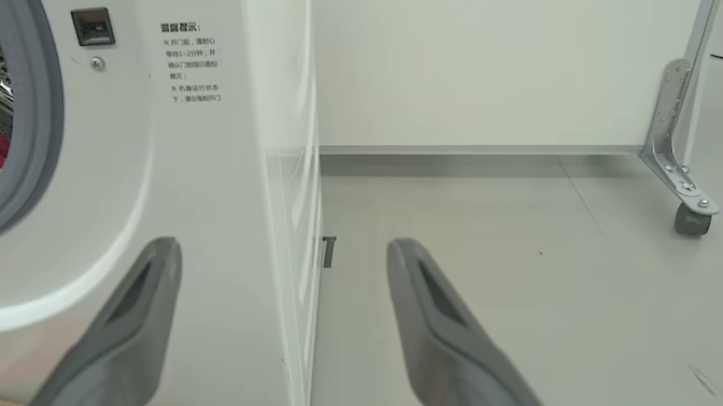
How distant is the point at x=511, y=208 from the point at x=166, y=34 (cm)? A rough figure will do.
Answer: About 82 cm.
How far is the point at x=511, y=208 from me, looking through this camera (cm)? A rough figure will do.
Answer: About 101 cm.
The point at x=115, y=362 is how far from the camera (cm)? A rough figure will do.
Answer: About 7 cm.
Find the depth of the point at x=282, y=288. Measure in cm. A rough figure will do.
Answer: About 40 cm.
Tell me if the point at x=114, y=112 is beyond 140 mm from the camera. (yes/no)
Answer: Yes.
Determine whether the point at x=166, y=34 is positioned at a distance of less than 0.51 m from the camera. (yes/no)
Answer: Yes.
